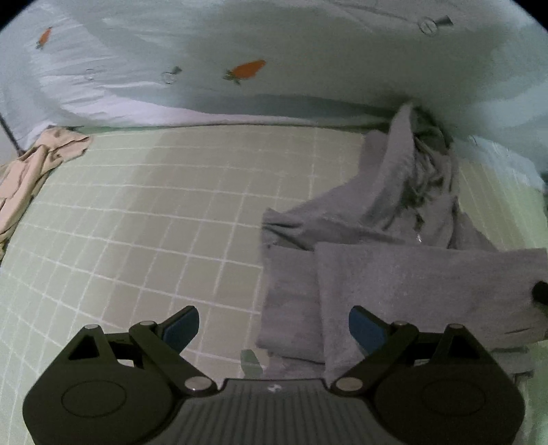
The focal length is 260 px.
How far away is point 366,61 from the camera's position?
0.851 ft

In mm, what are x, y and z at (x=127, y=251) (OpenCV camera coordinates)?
(-161, 12, 255)

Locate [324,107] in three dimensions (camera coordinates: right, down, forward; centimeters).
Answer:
(8.6, -20.9, 35.2)

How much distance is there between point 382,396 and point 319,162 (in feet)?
1.047

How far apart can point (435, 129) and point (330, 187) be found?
0.801 ft

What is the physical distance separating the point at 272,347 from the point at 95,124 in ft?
1.779

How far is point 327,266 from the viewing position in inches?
8.29

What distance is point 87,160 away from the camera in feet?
1.201

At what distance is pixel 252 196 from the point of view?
29.5 cm

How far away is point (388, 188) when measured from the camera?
0.238m

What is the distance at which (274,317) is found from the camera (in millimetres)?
190

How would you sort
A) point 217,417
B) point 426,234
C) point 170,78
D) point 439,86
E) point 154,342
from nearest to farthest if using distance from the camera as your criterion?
point 217,417
point 154,342
point 426,234
point 439,86
point 170,78

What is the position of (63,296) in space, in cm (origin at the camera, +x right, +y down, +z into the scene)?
(-24.2, 6.5, 22.0)

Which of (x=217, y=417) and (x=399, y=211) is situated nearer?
(x=217, y=417)

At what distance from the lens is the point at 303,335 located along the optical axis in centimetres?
18.1

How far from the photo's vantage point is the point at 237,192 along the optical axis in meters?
0.299

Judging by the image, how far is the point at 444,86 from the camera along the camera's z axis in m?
0.258

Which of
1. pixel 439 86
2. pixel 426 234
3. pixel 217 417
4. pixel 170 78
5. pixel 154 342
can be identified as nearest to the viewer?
pixel 217 417

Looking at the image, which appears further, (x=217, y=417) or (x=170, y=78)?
(x=170, y=78)

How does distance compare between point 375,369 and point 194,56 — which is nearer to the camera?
point 375,369

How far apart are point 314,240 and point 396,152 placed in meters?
0.144

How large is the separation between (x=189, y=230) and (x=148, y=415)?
241 mm
